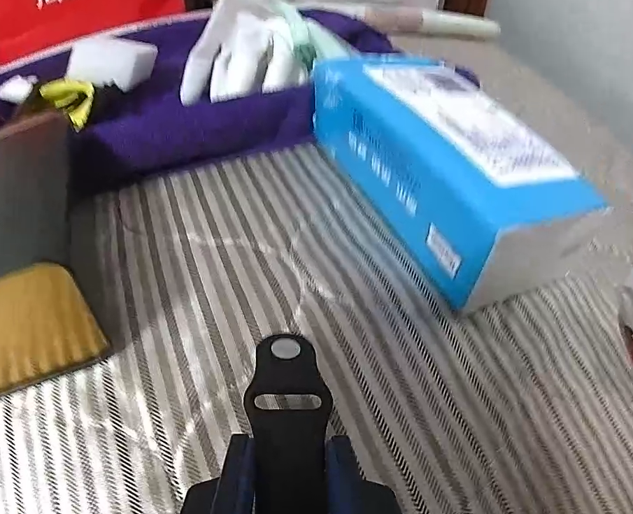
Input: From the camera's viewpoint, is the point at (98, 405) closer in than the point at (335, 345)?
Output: yes
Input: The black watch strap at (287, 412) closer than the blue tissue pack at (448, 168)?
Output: yes
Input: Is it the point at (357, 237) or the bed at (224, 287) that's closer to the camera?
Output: The bed at (224, 287) is nearer the lens.
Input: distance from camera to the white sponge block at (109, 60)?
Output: 26.6 cm, roughly.
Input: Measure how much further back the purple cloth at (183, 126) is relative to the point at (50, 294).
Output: I'd say 10.6 cm.
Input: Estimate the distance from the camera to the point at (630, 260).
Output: The point at (630, 260) sits about 24.1 cm away.
